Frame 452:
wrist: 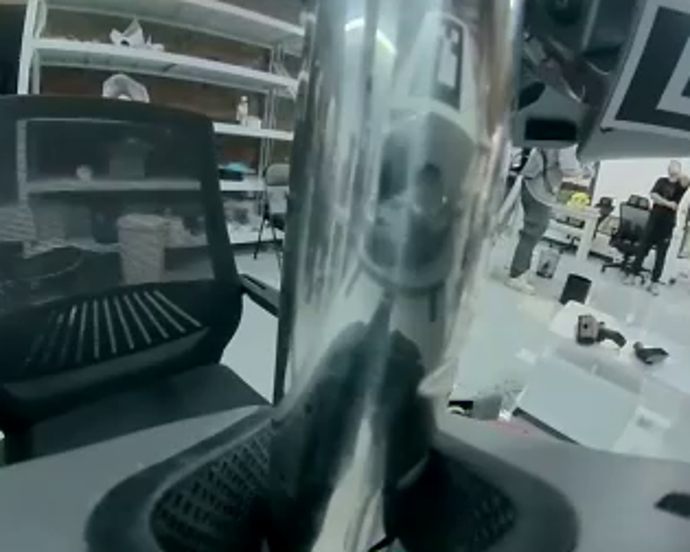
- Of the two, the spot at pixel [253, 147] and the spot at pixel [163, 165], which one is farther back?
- Looking at the spot at pixel [253, 147] and the spot at pixel [163, 165], the one further back is the spot at pixel [253, 147].
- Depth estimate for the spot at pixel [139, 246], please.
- The spot at pixel [139, 246] lies at roughly 0.52m from the camera.
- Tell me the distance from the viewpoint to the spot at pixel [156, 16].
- The distance between the lens and the spot at pixel [156, 16] is 1.94m.
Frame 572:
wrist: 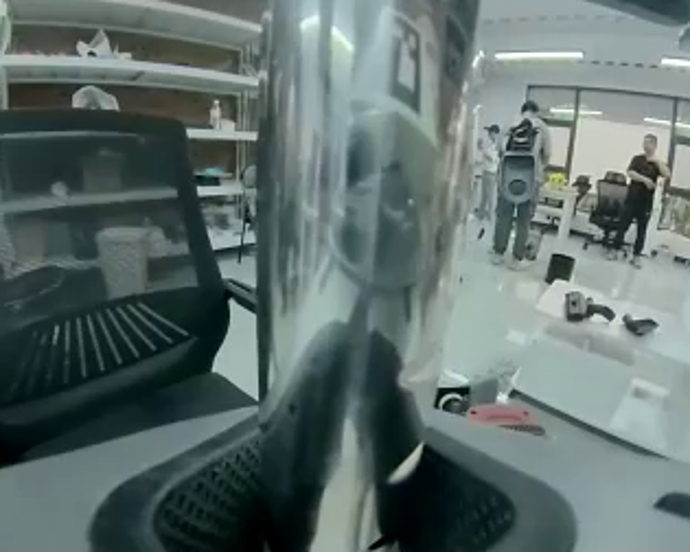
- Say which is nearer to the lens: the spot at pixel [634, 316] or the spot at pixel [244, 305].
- Of the spot at pixel [634, 316] and the spot at pixel [244, 305], the lower depth value goes to the spot at pixel [244, 305].
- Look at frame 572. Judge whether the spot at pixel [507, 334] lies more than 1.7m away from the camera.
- Yes.
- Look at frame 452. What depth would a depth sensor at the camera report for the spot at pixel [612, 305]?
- The spot at pixel [612, 305] sits 3.15m from the camera.
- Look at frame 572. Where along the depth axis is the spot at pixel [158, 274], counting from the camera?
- Relative to the camera, the spot at pixel [158, 274] sits at a depth of 0.55m.
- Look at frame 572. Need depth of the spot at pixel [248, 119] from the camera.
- The spot at pixel [248, 119] sits 2.99m from the camera.
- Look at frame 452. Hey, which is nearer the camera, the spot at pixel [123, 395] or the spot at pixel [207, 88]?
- Between the spot at pixel [123, 395] and the spot at pixel [207, 88], the lens is nearest to the spot at pixel [123, 395].
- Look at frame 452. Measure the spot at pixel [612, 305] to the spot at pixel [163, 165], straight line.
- Going straight from the spot at pixel [612, 305] to the spot at pixel [163, 165] covers 4.23m.
